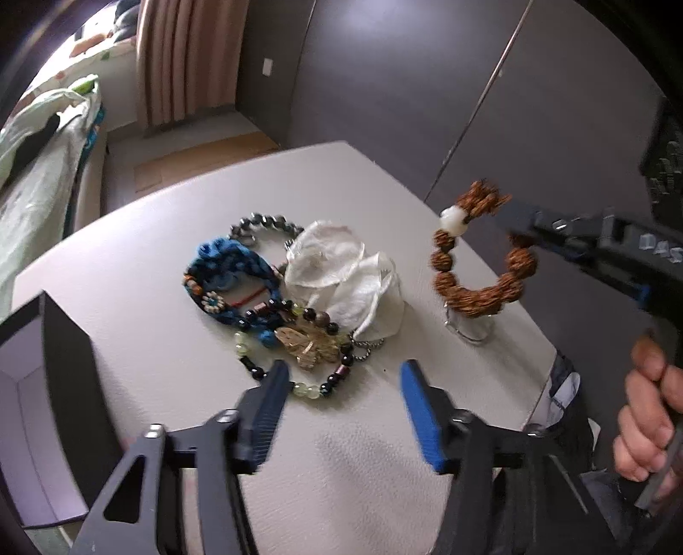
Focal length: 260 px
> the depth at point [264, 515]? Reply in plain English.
Seen from the camera, point [264, 515] lies at a depth of 3.8 in.
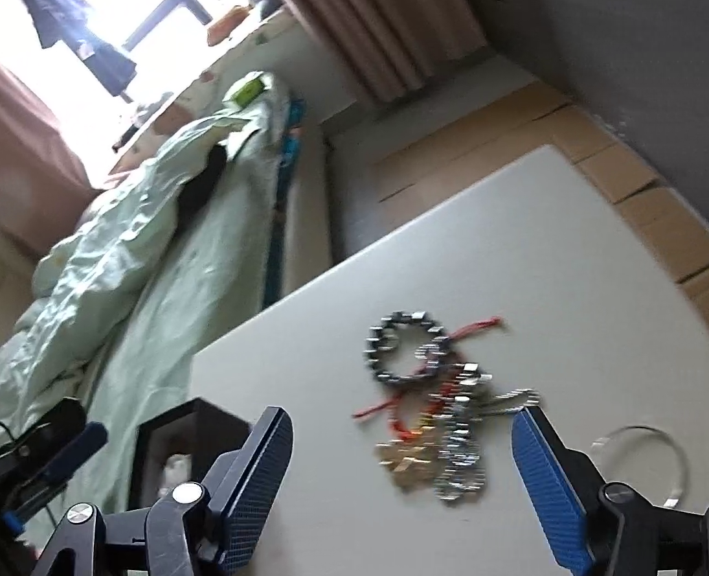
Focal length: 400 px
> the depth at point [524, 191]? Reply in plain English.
Seen from the camera, point [524, 191] lies at a depth of 11.0 in.
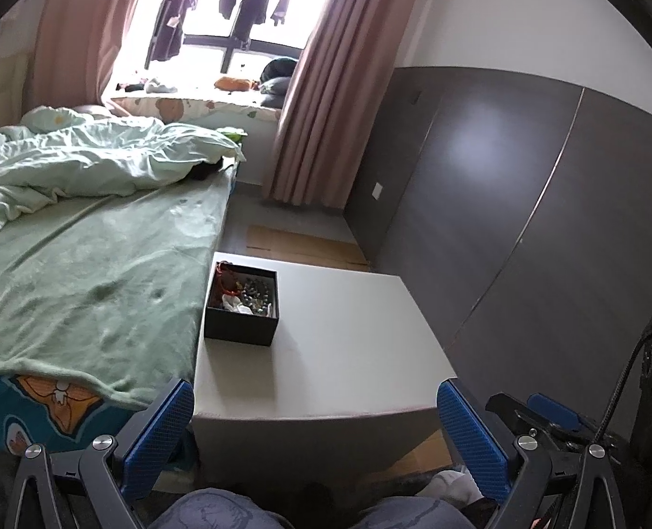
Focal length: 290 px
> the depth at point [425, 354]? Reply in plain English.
Seen from the camera, point [425, 354] lies at a depth of 19.3 in.
